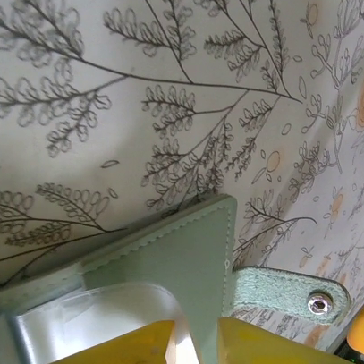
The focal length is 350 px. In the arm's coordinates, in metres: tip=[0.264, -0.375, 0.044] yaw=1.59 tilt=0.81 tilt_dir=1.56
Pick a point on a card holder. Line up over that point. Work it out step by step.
Card holder: at (171, 263)
Going straight down, the gripper lands at: (156, 307)
Error right in the picture ≈ 0.009 m
Error up in the picture ≈ 0.009 m
Picture right, in the arm's axes = (cos(yaw), sin(yaw)) = (cos(1.59), sin(1.59)) = (-0.019, 1.000)
Picture up, in the arm's axes = (-sin(yaw), cos(yaw)) = (-1.000, -0.019)
Move = error right × picture right + error up × picture up = 0.009 × (-0.019, 1.000) + 0.009 × (-1.000, -0.019) = (-0.009, 0.009) m
Goal = tip + move = (0.264, -0.375) + (-0.009, 0.009) = (0.255, -0.366) m
Distance to move = √((-0.009)² + 0.009²) = 0.013 m
Lined up before moving (within 0.02 m)? 0.013 < 0.02, so yes
